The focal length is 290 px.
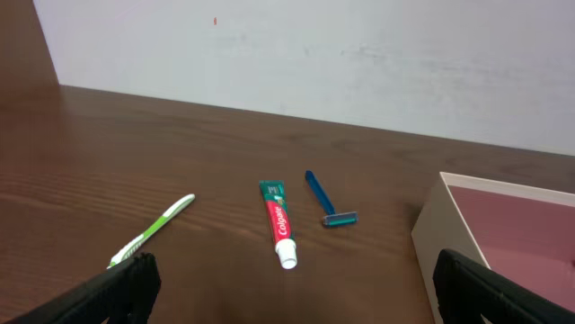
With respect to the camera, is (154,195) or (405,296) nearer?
(405,296)

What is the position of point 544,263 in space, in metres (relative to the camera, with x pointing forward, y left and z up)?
(0.335, -0.295, -0.116)

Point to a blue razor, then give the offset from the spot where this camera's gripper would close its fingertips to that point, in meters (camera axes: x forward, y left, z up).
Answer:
[325,199], offset (0.287, -0.047, -0.014)

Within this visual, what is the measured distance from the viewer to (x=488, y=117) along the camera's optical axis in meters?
0.579

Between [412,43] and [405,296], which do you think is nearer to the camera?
[405,296]

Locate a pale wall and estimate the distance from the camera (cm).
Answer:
(360, 54), 54.1 cm

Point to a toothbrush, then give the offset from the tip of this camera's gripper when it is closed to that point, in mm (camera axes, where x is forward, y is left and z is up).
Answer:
(151,230), offset (215, 148, -39)

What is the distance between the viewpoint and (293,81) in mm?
581

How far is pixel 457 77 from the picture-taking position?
54.5cm

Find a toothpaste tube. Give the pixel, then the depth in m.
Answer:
(278, 223), 0.326 m

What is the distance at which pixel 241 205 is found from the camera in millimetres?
370

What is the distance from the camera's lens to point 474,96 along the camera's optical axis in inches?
22.06

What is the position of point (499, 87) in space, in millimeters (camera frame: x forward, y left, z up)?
(546, -395, 142)

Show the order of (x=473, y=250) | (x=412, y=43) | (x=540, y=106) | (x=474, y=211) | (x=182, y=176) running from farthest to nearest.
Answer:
(x=540, y=106) > (x=412, y=43) > (x=182, y=176) > (x=474, y=211) > (x=473, y=250)

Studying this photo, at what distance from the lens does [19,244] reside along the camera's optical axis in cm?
28.6

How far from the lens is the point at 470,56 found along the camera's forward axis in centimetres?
52.2

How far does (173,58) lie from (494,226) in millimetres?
601

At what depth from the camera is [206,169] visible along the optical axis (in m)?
0.428

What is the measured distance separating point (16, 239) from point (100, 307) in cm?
32.3

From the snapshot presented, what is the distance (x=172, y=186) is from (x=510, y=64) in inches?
24.00

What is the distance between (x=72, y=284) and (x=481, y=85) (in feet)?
2.222
